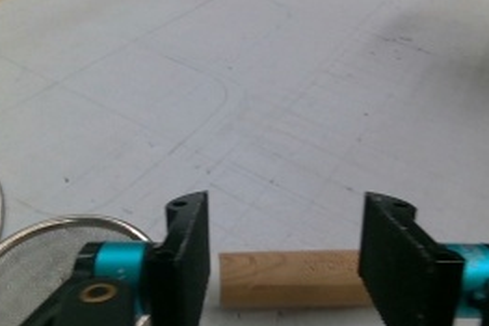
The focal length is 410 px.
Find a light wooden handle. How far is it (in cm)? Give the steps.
Location: (281, 280)
Opposite edges: (294, 253), (295, 307)
Apparent span = √((295 - 294)² + (307 - 253)²) = 54 px
Real span ≈ 2.1 cm
Depth = focal length · real span / apparent span = 410 · 2.1 / 54 = 15.9 cm
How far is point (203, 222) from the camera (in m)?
0.113
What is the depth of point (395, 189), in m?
0.214
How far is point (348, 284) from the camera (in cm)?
15.5
